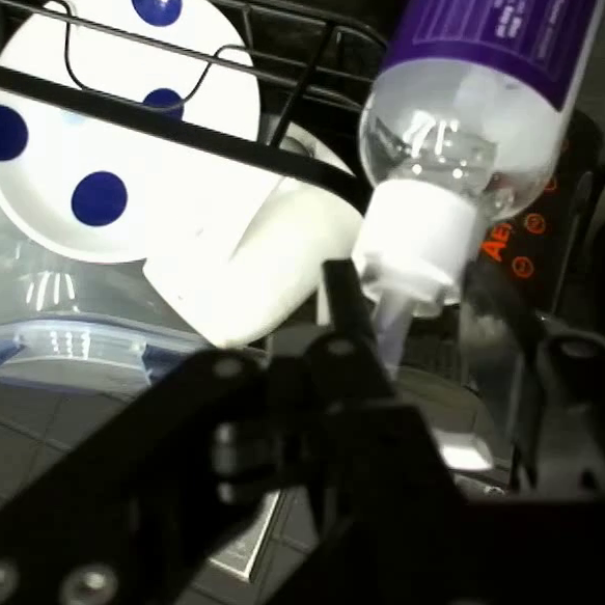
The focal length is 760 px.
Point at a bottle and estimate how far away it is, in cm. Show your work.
Position in the image: (469, 108)
Endpoints: (381, 73), (564, 129)
Size in pixels = √((564 - 381)² + (129 - 73)²) = 191 px
True size ≈ 4.5 cm
Distance from the camera = focal length × true size / size in pixels = 760 × 4.5 / 191 = 17.9 cm
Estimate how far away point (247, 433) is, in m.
0.12
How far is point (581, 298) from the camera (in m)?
0.44
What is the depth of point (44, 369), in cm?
43.8
